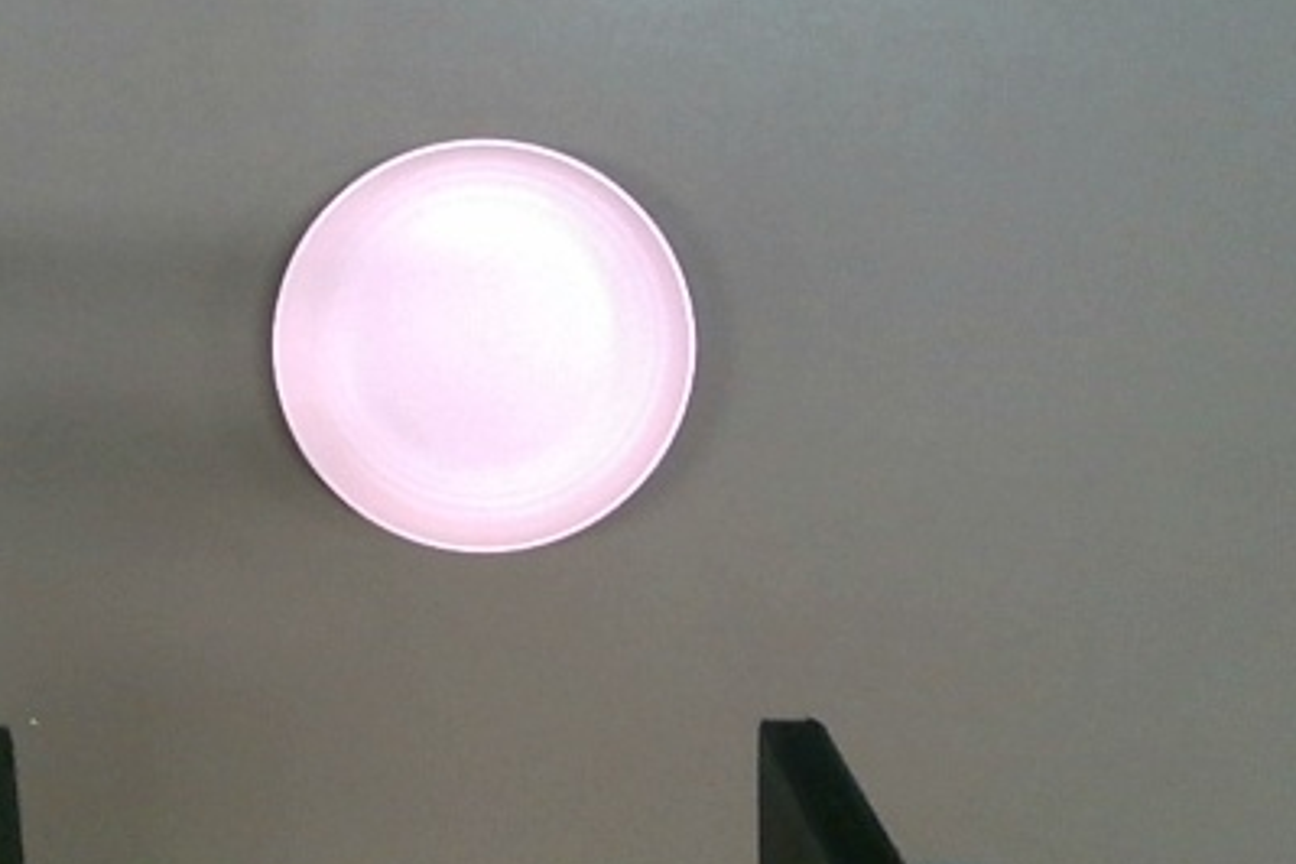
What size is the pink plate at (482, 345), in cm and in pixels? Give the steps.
True size ≈ 19.8 cm
Edge pixels: (271, 347), (696, 347)
Apparent size = 696 - 271 = 425 px
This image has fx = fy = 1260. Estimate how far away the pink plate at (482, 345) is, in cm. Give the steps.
Depth = focal length · true size / apparent size = 1260 · 19.8 / 425 = 58.7 cm
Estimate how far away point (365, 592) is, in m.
0.628
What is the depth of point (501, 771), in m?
0.644
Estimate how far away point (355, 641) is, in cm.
63.3
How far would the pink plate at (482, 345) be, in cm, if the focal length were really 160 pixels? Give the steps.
Depth = focal length · true size / apparent size = 160 · 19.8 / 425 = 7.5 cm
